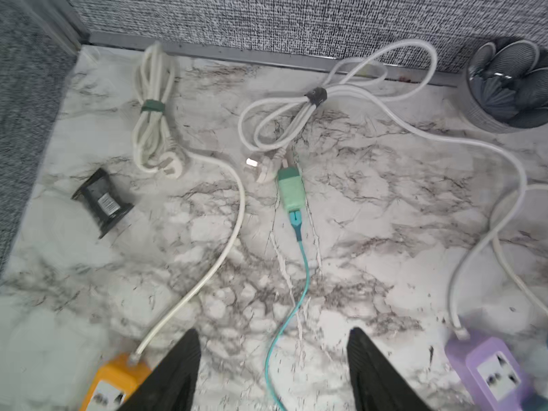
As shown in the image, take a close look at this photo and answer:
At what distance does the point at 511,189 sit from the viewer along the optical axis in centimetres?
30.8

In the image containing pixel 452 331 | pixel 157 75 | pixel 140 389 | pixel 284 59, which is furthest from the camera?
pixel 284 59

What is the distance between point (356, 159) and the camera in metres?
0.316

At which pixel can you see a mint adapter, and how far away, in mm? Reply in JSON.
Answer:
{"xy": [290, 191], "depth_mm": 280}

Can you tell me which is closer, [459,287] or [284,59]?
[459,287]

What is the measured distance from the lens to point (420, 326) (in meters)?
0.275

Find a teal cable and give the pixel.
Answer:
(306, 266)

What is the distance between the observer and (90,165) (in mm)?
316

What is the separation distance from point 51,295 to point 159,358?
16.0 centimetres

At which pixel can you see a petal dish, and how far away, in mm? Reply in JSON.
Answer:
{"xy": [517, 83], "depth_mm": 299}

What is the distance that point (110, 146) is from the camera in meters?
0.321

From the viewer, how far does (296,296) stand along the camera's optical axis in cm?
28.2

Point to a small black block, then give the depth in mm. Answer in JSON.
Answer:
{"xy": [101, 200], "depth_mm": 284}

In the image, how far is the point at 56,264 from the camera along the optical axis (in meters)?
0.290

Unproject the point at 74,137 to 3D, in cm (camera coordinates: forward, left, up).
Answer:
(32.3, 28.6, 9.0)

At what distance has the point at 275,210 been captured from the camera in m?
0.303

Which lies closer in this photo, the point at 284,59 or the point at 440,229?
the point at 440,229

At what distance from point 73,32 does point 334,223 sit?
1.649 feet

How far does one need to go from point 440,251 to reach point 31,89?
2.053ft

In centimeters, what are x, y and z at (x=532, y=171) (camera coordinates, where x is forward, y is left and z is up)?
(31.3, -34.3, 4.3)

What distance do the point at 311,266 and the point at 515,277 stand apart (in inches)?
9.58
